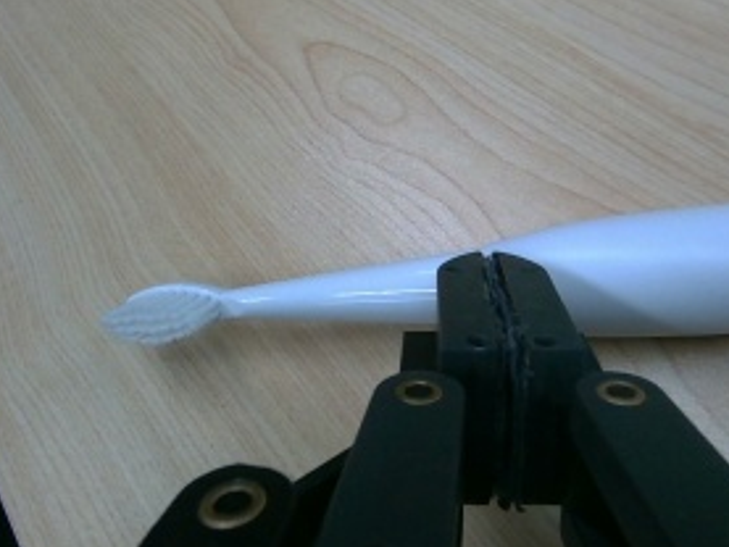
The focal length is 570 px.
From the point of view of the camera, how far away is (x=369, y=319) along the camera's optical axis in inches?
4.14

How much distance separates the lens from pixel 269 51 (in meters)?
0.179

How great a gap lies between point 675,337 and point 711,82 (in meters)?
0.067

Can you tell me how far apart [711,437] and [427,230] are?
0.074 metres

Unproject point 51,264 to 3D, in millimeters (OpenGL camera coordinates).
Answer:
(-85, 3, -169)

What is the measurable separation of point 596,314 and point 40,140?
17.9 cm

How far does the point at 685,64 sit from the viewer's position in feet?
0.436

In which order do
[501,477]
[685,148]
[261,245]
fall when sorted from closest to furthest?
[501,477]
[685,148]
[261,245]

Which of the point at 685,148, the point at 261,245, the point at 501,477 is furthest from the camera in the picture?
the point at 261,245

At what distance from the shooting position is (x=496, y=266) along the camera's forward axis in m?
0.095

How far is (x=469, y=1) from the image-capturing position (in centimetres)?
16.3

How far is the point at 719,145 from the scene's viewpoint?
122 mm

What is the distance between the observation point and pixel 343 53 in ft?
0.555

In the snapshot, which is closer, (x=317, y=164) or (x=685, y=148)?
(x=685, y=148)

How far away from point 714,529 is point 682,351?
0.230ft

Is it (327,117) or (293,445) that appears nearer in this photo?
(293,445)

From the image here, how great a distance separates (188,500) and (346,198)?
0.098m

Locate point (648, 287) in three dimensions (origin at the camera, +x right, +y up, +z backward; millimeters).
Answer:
(52, -3, -99)

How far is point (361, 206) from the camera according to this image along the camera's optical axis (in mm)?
145

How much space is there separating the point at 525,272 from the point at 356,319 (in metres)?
0.035

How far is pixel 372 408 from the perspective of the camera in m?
0.068

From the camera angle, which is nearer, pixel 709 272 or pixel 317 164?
pixel 709 272

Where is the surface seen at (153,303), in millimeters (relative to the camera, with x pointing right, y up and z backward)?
(-47, -7, -138)
